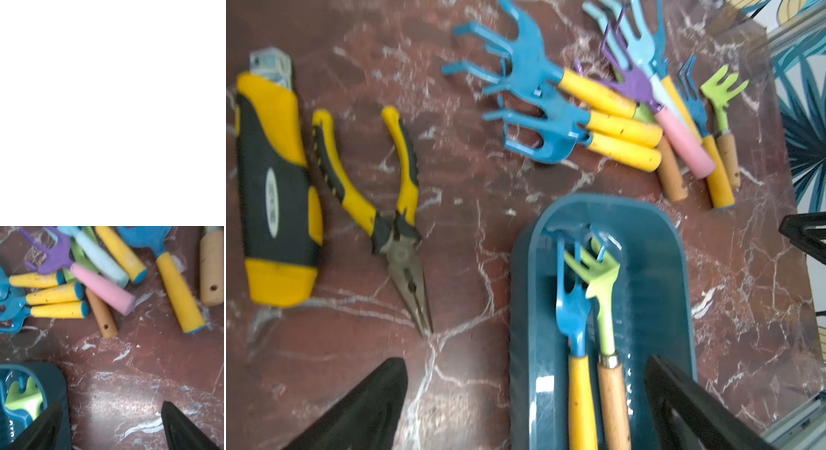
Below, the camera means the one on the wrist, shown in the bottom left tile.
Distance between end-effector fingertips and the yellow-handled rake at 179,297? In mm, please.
My estimate: 146mm.
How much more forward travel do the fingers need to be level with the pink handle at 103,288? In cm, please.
I'd say 11.1cm.
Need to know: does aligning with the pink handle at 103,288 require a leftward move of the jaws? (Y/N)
Y
